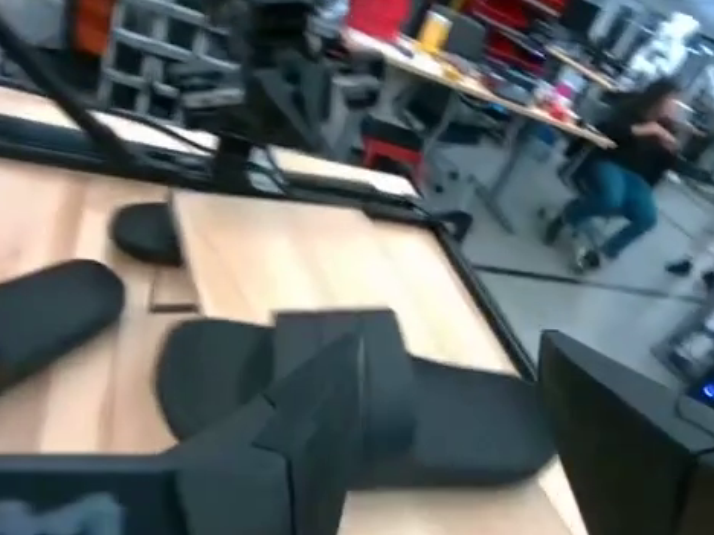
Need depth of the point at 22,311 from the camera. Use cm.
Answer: 44.0 centimetres.
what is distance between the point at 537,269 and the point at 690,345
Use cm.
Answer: 88.1 centimetres.
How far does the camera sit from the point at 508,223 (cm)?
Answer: 311.8 centimetres.
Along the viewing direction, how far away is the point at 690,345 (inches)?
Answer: 93.4 inches.
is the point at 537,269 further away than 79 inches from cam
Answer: Yes.
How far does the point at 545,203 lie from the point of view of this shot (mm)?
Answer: 3457 millimetres.
